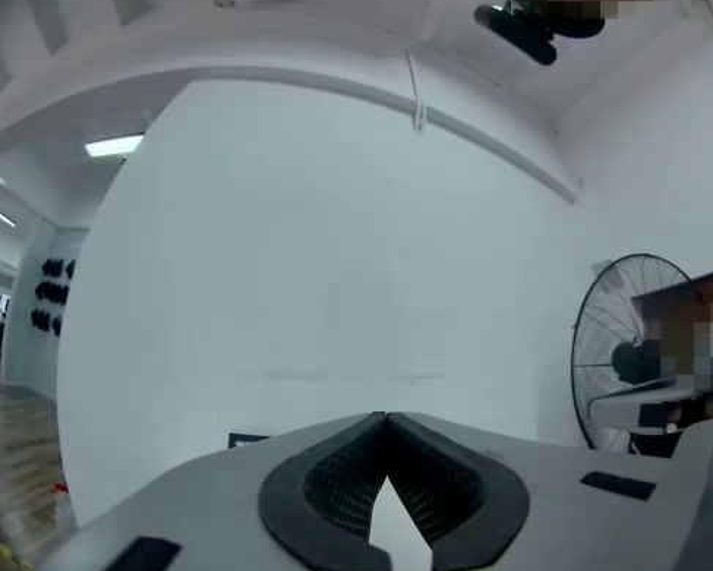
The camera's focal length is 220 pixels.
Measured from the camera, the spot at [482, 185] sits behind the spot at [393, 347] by 296 millimeters.
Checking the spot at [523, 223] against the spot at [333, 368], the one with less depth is the spot at [333, 368].
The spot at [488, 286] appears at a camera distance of 649 millimeters.
